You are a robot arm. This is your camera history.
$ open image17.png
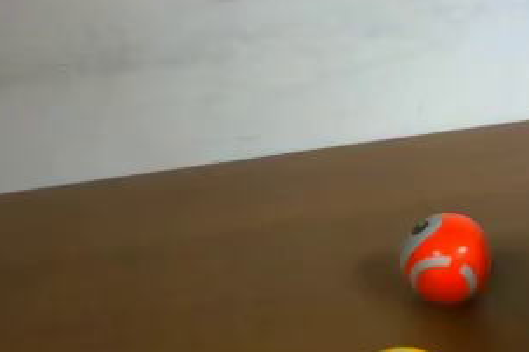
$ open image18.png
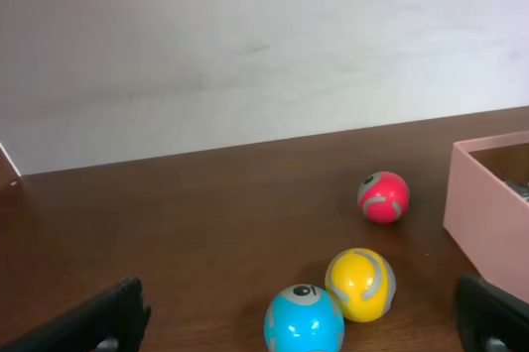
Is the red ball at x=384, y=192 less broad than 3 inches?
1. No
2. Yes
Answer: 2
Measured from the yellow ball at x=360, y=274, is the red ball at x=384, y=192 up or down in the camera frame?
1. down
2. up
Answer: 2
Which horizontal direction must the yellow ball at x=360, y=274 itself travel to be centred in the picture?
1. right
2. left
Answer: 2
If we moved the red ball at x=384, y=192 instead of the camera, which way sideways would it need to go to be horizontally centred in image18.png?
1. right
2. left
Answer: 2
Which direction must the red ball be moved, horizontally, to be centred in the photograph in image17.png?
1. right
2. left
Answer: 2
